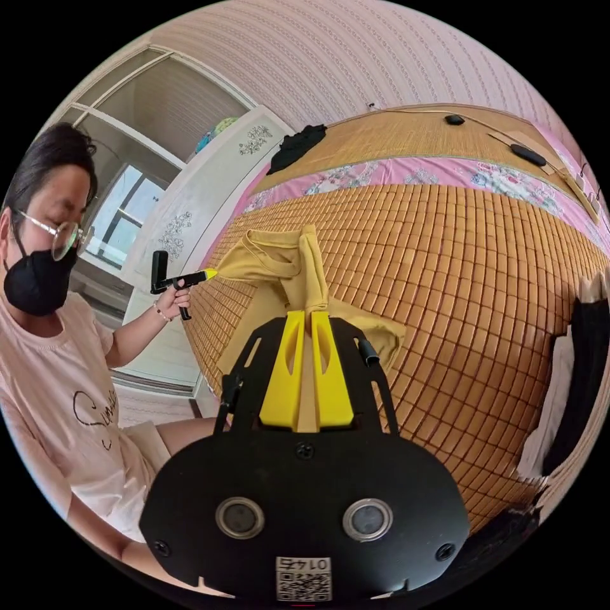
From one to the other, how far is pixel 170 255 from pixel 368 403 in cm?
150.2

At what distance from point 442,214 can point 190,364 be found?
2117 millimetres

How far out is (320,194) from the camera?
2.041ft

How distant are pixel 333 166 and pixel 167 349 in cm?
190.5

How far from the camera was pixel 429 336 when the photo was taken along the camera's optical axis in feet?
0.86

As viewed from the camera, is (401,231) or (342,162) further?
(342,162)

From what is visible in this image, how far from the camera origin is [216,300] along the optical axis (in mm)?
784

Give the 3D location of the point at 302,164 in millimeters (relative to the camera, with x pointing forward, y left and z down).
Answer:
(898, 8, -921)

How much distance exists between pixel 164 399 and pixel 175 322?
82.0 centimetres

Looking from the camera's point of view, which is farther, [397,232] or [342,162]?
[342,162]

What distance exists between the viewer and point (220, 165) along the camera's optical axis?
3.465 ft

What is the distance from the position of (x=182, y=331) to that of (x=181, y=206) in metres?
1.08

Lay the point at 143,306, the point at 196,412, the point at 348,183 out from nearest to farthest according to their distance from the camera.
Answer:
the point at 348,183 < the point at 143,306 < the point at 196,412

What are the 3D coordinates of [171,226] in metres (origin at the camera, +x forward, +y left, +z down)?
(1.024, 0.972, -0.629)

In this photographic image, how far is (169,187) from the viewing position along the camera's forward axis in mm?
913

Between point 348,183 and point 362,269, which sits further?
point 348,183

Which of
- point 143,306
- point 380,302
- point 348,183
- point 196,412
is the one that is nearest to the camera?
point 380,302

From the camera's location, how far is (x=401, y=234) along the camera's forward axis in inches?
14.14

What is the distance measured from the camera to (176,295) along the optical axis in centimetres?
41.8

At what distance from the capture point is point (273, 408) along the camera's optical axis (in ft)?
0.20

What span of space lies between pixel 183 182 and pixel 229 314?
3.940 ft

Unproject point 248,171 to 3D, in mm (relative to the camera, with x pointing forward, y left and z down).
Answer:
(1198, 462, -1185)

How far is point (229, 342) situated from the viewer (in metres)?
0.59
